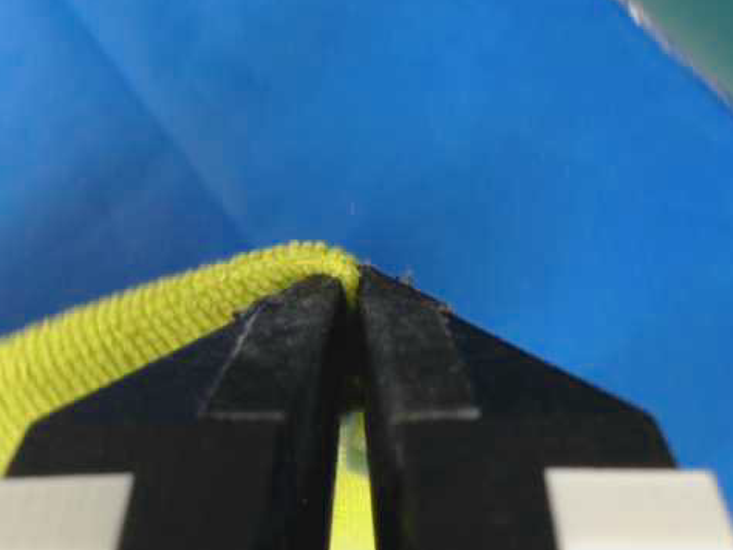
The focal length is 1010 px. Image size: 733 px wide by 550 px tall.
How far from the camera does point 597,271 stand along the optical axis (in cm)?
33.5

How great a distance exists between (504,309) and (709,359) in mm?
66

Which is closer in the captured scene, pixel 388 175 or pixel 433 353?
pixel 433 353

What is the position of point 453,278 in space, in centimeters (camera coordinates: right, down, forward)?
(2.9, 0.1, 34.0)

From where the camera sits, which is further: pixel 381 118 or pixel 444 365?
pixel 381 118

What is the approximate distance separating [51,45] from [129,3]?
0.03 meters

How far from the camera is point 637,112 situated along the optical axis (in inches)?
13.92

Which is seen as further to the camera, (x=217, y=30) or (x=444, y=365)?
(x=217, y=30)

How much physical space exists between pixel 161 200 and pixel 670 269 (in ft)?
0.59

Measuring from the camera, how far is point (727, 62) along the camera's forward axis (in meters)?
0.36

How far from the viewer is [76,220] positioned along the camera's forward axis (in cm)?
36.3

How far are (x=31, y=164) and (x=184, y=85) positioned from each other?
0.210ft

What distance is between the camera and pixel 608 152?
0.35 m

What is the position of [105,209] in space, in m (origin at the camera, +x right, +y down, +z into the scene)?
(-0.094, -0.024, 0.364)

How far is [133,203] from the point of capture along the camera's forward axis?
14.31 inches

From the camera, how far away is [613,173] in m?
0.35

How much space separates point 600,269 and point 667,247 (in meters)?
0.02

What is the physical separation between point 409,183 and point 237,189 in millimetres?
62

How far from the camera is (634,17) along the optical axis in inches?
14.59

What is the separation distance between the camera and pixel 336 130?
1.194 feet

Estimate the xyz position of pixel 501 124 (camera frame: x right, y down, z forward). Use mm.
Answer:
(48, -54, 357)
